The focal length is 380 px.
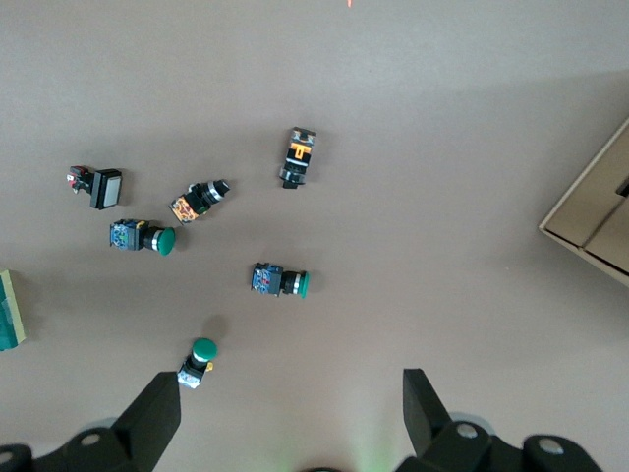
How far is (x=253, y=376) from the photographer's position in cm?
62.0

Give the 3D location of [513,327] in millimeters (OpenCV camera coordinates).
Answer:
(305, 140, 586)

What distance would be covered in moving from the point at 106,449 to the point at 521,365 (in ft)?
2.15

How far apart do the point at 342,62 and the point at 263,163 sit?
16.0 cm

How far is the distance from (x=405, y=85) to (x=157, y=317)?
48.6 cm

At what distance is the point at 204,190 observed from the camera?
0.49m

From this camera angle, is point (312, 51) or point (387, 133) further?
point (387, 133)

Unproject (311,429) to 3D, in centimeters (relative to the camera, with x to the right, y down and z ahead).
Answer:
(-1.0, 33.3, 65.7)

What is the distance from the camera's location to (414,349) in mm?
600

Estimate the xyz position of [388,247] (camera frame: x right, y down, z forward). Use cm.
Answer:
(10.2, 1.4, 54.3)

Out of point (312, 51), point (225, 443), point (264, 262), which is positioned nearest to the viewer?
point (312, 51)

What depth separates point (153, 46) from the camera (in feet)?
1.50

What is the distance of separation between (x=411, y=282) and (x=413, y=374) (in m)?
0.43

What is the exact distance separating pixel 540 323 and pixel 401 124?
0.38 metres

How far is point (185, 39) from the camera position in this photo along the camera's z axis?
456 mm

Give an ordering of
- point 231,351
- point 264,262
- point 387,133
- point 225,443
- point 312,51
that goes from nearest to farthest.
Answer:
point 312,51 < point 387,133 < point 264,262 < point 231,351 < point 225,443

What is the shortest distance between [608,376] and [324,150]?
588 mm

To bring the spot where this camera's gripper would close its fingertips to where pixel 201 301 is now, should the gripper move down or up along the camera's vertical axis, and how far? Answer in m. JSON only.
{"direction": "down", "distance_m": 0.037}

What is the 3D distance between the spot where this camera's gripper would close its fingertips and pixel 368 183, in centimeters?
38.1

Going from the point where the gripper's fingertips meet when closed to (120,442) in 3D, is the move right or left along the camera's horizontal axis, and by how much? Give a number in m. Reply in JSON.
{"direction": "left", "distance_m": 0.047}

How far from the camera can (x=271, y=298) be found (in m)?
0.57

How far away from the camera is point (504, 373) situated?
2.014 ft

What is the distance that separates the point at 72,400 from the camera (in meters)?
0.64

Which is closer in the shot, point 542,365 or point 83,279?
point 83,279

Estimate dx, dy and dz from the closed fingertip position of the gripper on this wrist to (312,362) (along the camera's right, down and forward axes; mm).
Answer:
(3, 141, 446)

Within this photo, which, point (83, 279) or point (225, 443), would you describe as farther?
point (225, 443)

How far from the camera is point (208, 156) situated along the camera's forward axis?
0.50 meters
